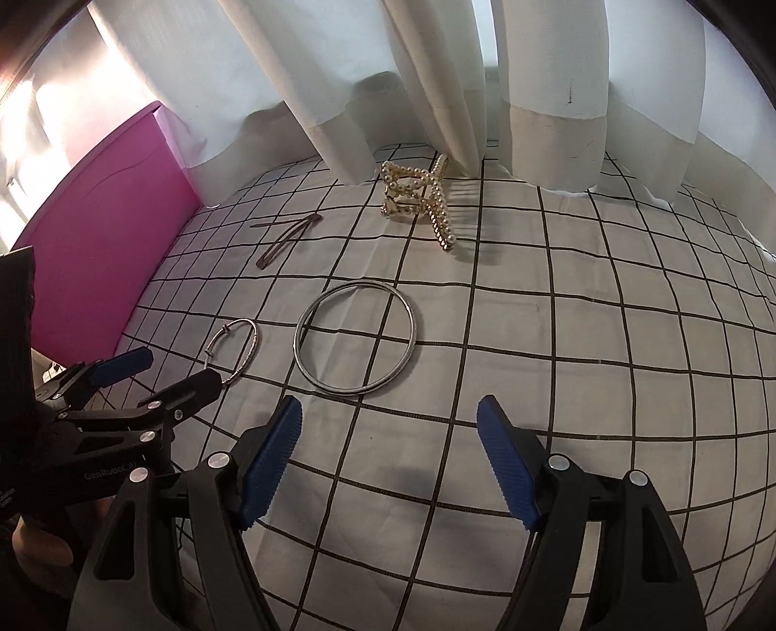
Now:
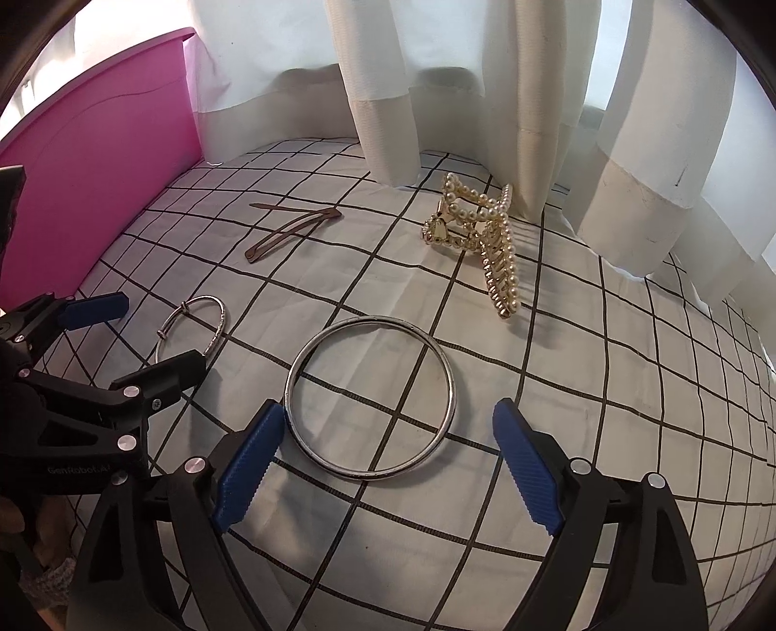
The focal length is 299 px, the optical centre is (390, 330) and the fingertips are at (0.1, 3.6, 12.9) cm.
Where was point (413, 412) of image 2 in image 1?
[390, 331]
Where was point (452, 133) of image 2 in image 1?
[396, 127]
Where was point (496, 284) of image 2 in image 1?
[439, 230]
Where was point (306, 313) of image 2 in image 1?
[306, 289]
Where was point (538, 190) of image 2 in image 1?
[466, 151]
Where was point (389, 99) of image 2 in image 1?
[330, 120]
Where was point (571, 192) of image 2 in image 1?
[500, 143]
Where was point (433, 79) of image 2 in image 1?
[367, 88]
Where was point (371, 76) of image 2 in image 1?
[310, 108]
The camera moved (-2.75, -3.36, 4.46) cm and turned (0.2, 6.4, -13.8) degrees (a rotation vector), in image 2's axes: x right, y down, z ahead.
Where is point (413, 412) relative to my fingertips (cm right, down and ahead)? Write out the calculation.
Same point in image 1: (390, 331)
Lens distortion: small
Without the rotation = (390, 331) rotated by (-0.2, -6.4, 13.8) degrees = (356, 328)
Disparity in y = 328 - 412 = -84 px
Pixels from centre = 328 - 330 = -2 px
Depth = (focal length * move down - pixels from centre * move ahead) / disparity = (299 * (-3.36) - (-2) * 4.46) / (-84) = (-1004.64 - (-8.92)) / (-84) = -995.72 / (-84) = 11.9 cm
Right of the camera = (x - centre x) * depth / focal length = (413 - 390) * 11.9 / 299 = 0.9 cm
Down from the camera = (y - centre y) * depth / focal length = (412 - 330) * 11.9 / 299 = 3.3 cm
From the fingertips = (right, down, depth) - fingertips = (0.9, 3.3, 11.9) - (0.1, 3.6, 12.9) = (0.8, -0.3, -1.0) cm
Is that point where the fingertips would close? yes
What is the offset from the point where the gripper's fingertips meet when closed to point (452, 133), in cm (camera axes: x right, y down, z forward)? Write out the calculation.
Same point in image 1: (396, 127)
Lens distortion: large, but it mostly cancels out here
Without the rotation = (396, 127) rotated by (-0.2, -6.4, 13.8) degrees = (411, 133)
Disparity in x = 411 - 452 = -41 px
Pixels from centre = 411 - 390 = 21 px
Depth = (focal length * move right - pixels from centre * move ahead) / disparity = (299 * (-2.75) - 21 * 4.46) / (-41) = (-822.25 - 93.66) / (-41) = -915.91 / (-41) = 22.3 cm
Right of the camera ≈ 5.6 cm
Down from the camera ≈ -17.7 cm
From the fingertips = (right, down, depth) - fingertips = (5.6, -17.7, 22.3) - (0.1, 3.6, 12.9) = (5.5, -21.3, 9.4) cm
Is that point where the fingertips would close? no
